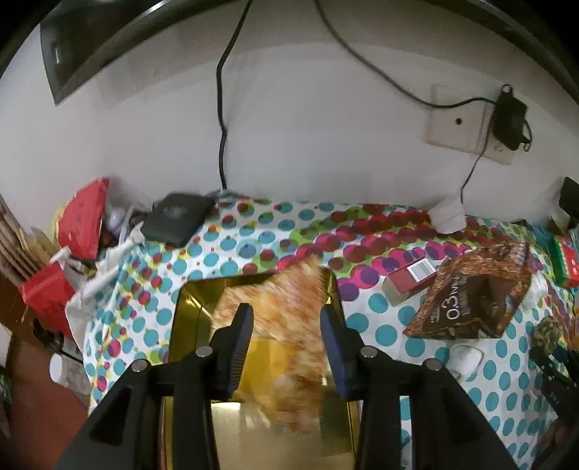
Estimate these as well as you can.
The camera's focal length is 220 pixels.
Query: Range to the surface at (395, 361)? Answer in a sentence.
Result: Along the camera's viewing axis, the surface at (395, 361) is 6.9 centimeters out.
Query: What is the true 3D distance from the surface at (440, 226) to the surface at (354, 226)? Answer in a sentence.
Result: A string stretched from the surface at (440, 226) to the surface at (354, 226) would measure 13.0 centimeters.
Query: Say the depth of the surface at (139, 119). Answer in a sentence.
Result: The range from the camera to the surface at (139, 119) is 25.9 centimeters.
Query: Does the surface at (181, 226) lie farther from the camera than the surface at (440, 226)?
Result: yes
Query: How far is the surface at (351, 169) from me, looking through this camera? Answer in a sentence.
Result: From the viewpoint of this photo, the surface at (351, 169) is 29.1 centimeters away.
